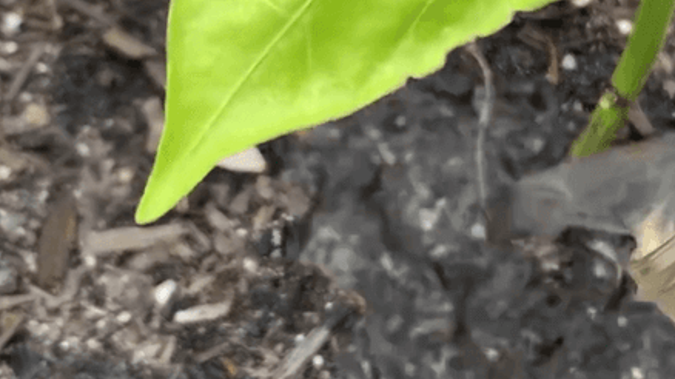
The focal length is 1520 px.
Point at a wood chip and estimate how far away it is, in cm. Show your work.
Position in the image: (133, 238)
Endpoints: (85, 245), (187, 230)
Span in the image = √((187 - 85)² + (245 - 230)²) = 103 px
True span ≈ 3.5 cm
Depth = focal length × true span / span in the image = 1520 × 3.5 / 103 = 51.7 cm
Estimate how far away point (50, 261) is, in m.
0.52
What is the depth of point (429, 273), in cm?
52.4
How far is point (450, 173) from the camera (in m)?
0.53
